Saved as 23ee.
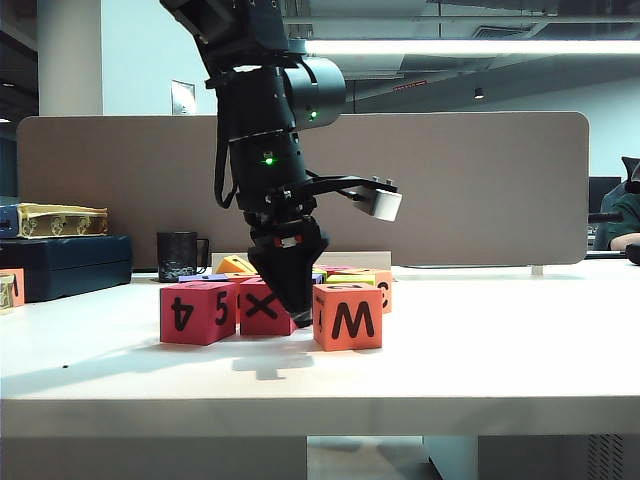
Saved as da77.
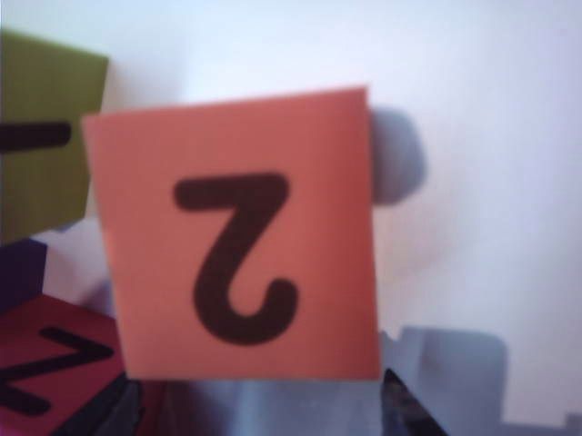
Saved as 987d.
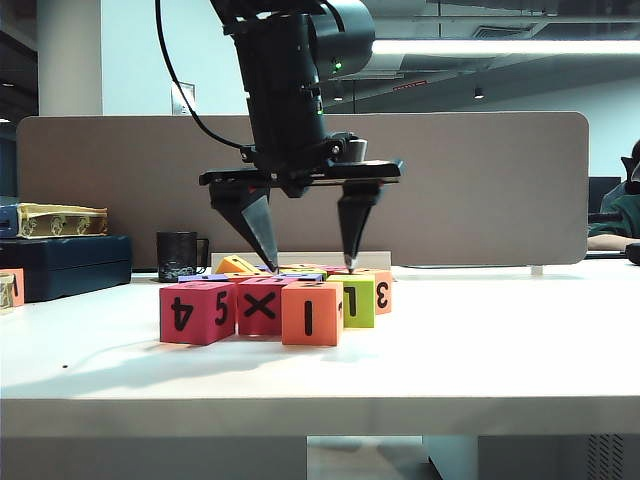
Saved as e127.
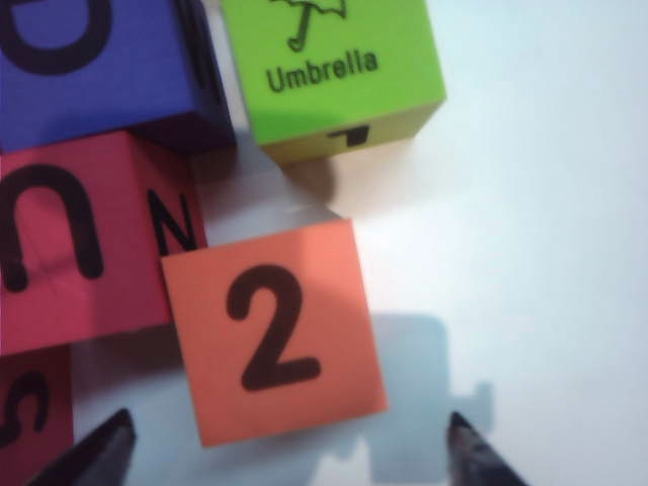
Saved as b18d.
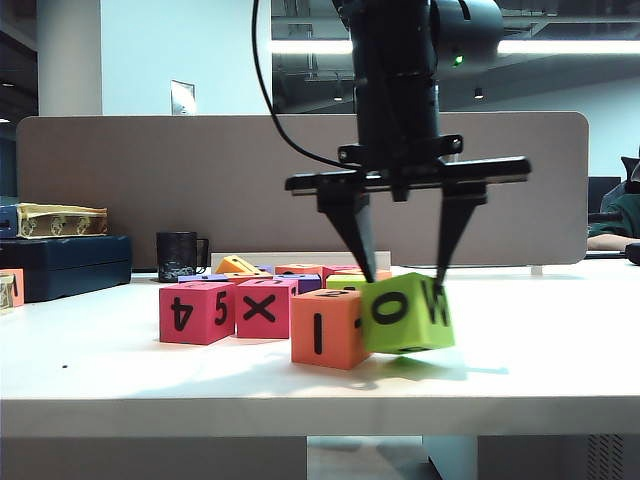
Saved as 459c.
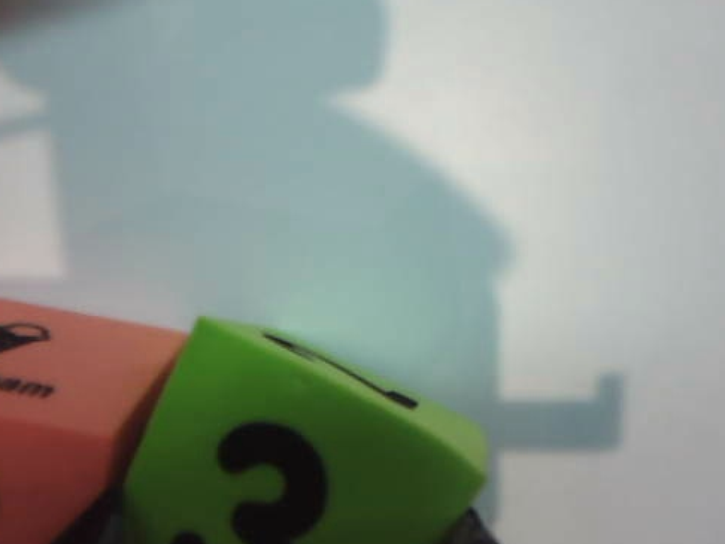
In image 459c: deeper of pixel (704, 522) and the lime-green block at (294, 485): Pixel (704, 522).
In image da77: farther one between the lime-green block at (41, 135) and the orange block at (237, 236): The lime-green block.
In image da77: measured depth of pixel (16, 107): 9.4 cm.
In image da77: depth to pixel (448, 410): 12.8 cm.
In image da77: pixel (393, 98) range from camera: 11.1 cm.
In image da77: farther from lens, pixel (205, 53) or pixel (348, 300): Pixel (205, 53).
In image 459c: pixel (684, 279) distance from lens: 15.6 cm.
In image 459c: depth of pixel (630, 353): 16.0 cm.
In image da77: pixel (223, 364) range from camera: 7.8 cm.
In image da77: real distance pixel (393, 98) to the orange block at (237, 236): 6.4 cm.
